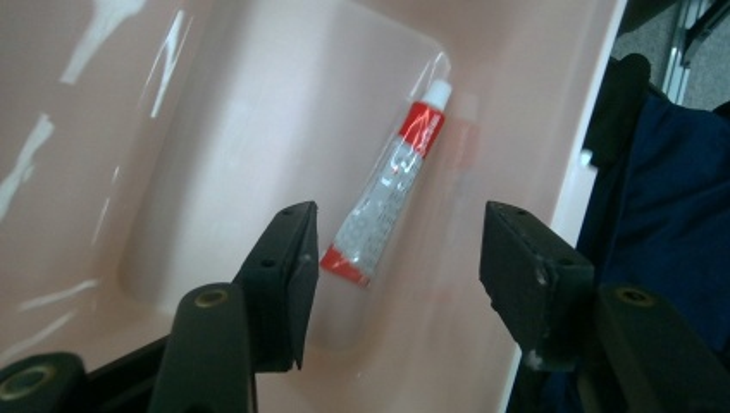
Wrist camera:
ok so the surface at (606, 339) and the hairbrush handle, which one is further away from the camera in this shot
not visible
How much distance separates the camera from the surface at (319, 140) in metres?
0.218 metres
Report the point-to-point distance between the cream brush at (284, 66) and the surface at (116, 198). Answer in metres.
not in frame
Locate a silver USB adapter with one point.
can't see any silver USB adapter
